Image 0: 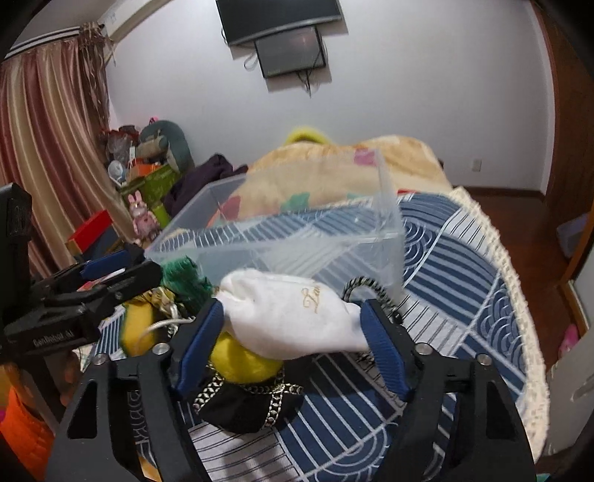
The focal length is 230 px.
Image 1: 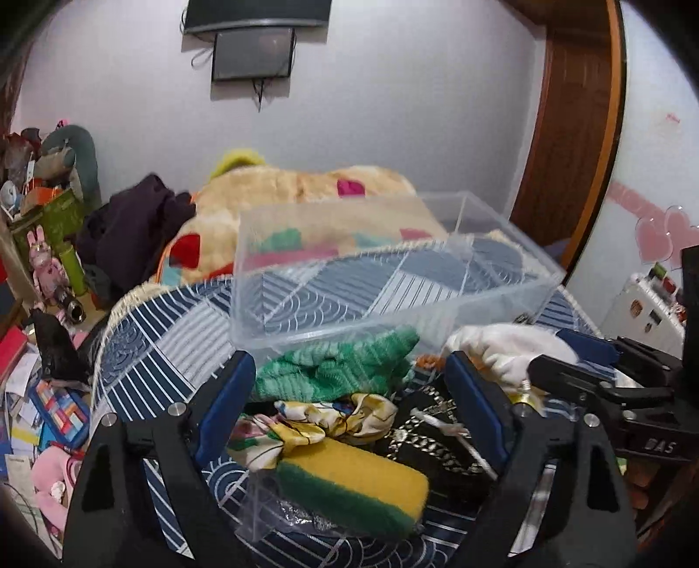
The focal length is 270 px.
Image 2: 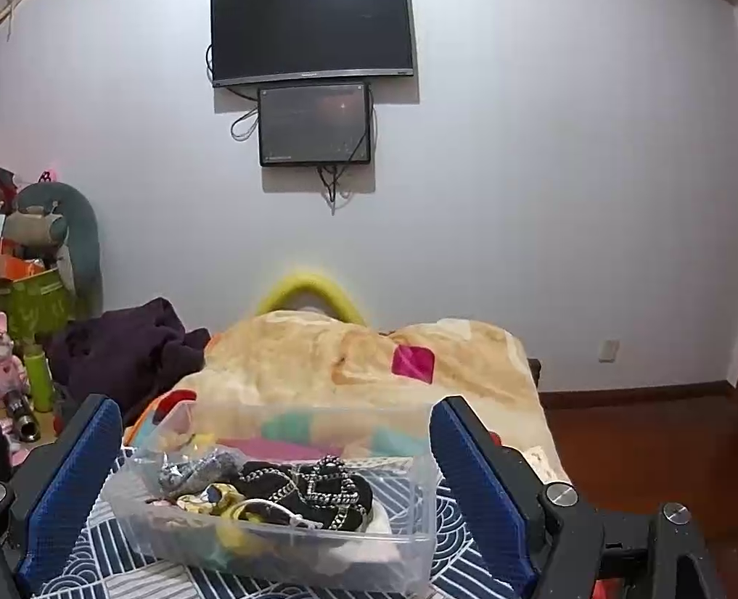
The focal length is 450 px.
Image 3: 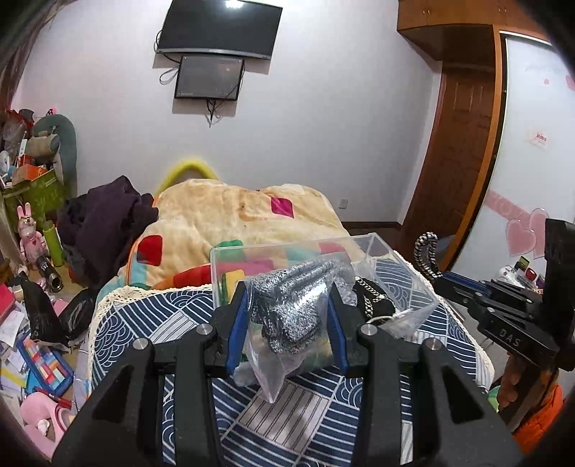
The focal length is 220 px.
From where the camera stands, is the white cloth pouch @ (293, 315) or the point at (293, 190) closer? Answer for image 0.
white cloth pouch @ (293, 315)
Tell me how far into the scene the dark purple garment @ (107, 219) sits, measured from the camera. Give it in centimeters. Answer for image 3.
45.1
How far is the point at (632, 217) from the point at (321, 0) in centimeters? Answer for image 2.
143.1
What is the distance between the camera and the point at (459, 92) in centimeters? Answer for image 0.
92.2
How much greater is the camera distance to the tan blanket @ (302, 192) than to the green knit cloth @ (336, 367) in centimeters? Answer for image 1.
54.4
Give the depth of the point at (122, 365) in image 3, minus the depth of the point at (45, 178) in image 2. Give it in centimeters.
-150.8
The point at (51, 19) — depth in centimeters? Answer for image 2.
137.1
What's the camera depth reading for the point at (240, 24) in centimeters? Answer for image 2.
135.6
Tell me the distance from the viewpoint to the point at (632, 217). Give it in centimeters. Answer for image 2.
157.4
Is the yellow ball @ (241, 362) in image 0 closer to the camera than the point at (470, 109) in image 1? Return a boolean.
True
